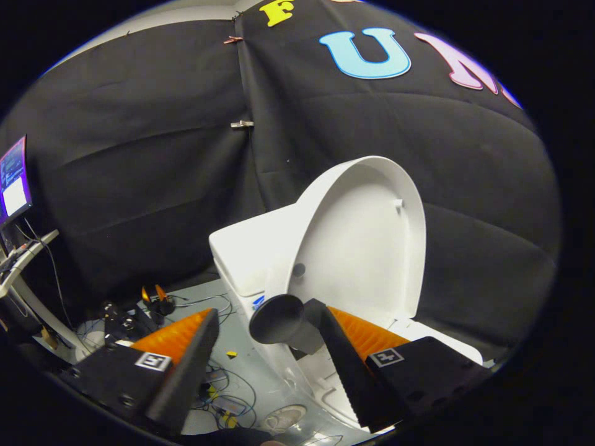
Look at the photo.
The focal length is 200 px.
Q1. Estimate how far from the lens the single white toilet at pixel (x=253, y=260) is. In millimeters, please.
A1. 189 millimeters

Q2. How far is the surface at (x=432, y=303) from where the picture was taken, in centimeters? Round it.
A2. 57 centimeters

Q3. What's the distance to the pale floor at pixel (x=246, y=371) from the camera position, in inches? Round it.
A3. 19 inches

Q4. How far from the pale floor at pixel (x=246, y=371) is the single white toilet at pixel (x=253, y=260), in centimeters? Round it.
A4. 60 centimeters

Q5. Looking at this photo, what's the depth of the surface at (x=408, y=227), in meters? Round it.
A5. 0.34 meters

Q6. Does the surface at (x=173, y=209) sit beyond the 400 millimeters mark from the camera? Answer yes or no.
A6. Yes

